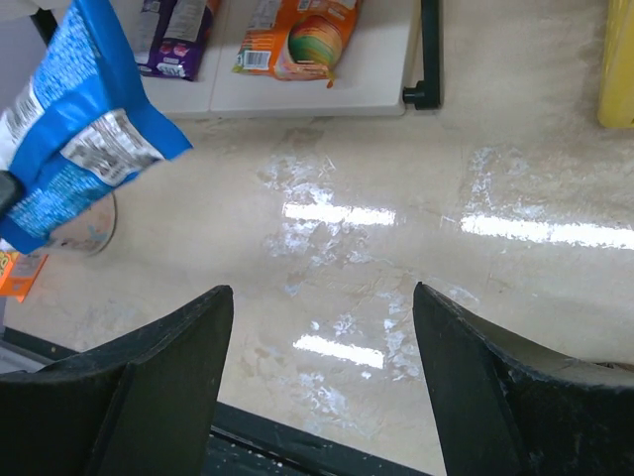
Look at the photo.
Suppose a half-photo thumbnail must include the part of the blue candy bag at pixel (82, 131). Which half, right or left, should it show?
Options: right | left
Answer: left
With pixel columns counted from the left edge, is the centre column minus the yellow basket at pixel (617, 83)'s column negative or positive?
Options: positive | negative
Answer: negative
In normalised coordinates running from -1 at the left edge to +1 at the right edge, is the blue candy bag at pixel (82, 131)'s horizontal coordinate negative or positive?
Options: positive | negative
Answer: negative
